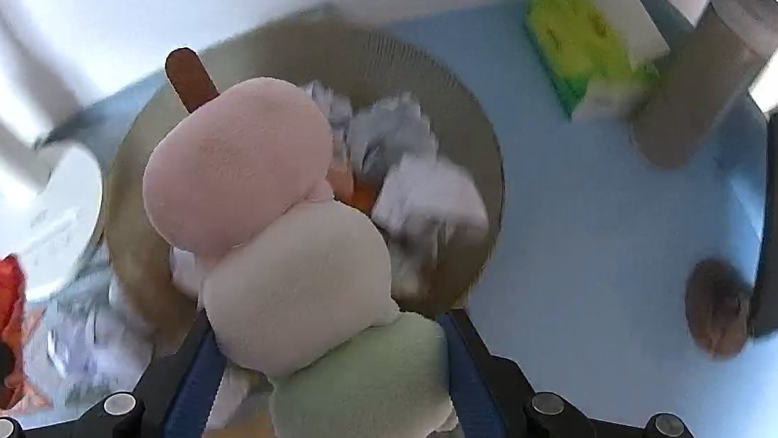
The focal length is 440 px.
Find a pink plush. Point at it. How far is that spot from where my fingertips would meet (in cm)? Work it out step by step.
Where the fingertips would meet: at (330, 314), depth ~ 12.9 cm
Pink plush: at (250, 153), depth ~ 10.7 cm
Ahead = object depth - fingertip depth = 10.7 - 12.9 = -2.2 cm
Right of the fingertips ~ -2.0 cm
Down from the fingertips ~ -4.7 cm
Straight-line distance = sqrt(ahead**2 + right**2 + down**2) = sqrt((-2.2)**2 + (-2.0)**2 + (-4.7)**2) = 5.6 cm
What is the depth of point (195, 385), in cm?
8.4
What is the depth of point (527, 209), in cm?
32.7
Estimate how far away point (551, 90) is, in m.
0.381
